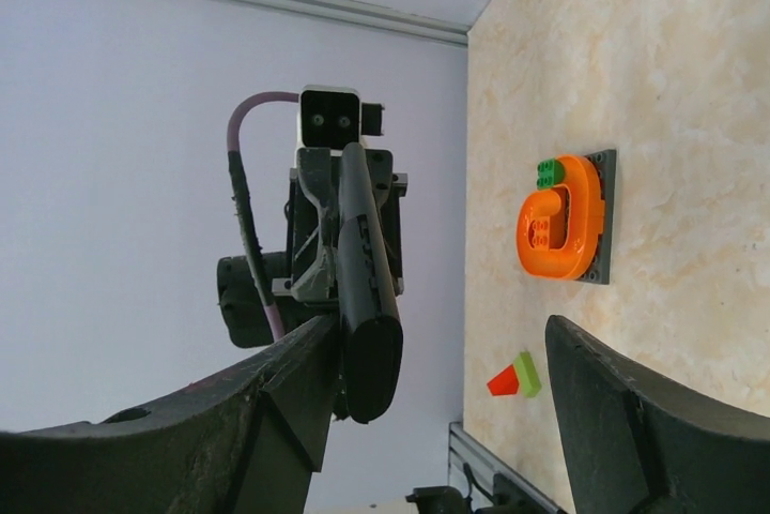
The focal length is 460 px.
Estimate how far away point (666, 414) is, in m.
0.072
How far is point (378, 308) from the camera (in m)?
0.126
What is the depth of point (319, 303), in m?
0.280
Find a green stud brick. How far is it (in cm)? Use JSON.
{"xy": [526, 372], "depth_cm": 56.1}
